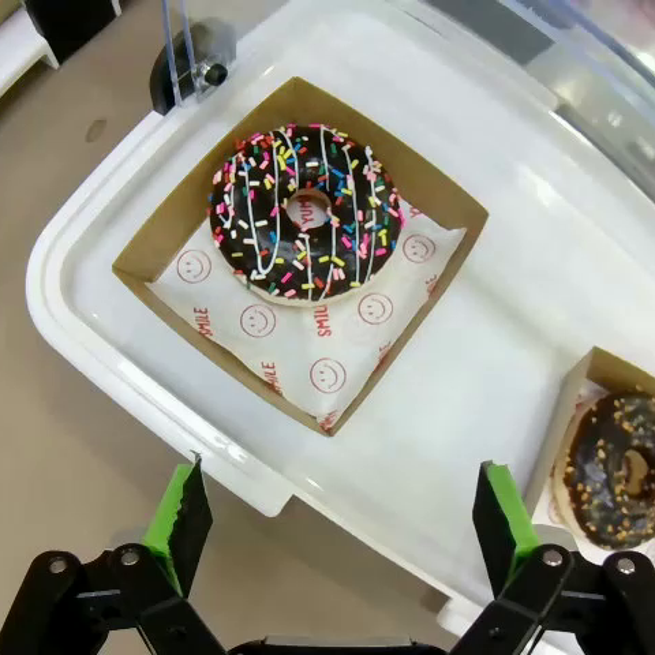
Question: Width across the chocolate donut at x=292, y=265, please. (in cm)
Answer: 8.8 cm.

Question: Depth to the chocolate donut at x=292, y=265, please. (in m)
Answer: 0.216 m.

